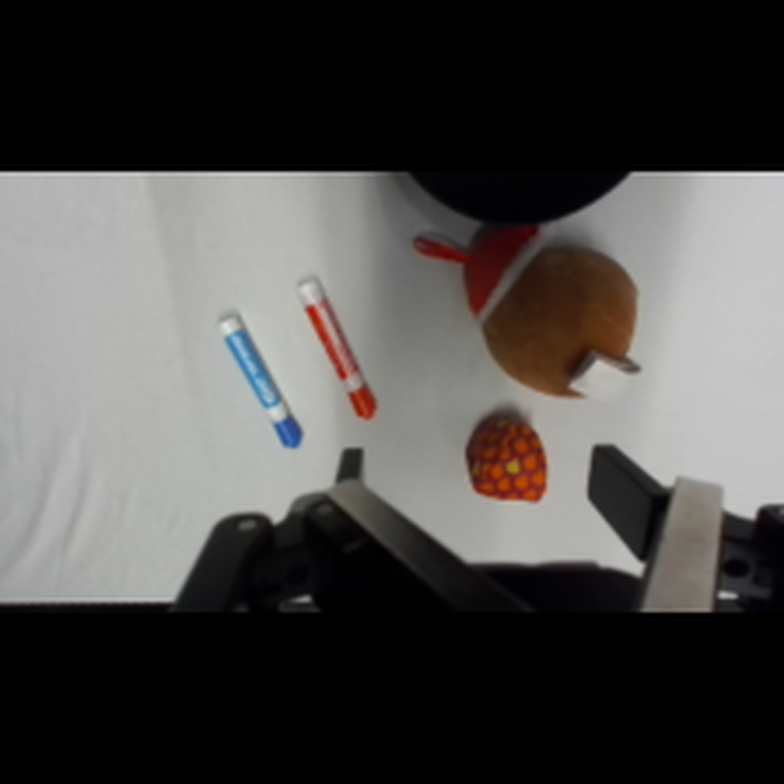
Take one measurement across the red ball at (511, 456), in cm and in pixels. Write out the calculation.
Physical size ≈ 6.0 cm
Endpoints: (467, 456), (544, 456)
Apparent size = 544 - 467 = 77 px
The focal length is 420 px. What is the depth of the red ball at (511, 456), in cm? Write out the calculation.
Distance = focal length · physical size / apparent size = 420 · 6.0 / 77 = 32.7 cm
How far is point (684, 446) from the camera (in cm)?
37.8
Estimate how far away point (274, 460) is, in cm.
39.4
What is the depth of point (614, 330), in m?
0.265
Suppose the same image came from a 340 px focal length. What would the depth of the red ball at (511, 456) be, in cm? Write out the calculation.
Distance = focal length · physical size / apparent size = 340 · 6.0 / 77 = 26.5 cm
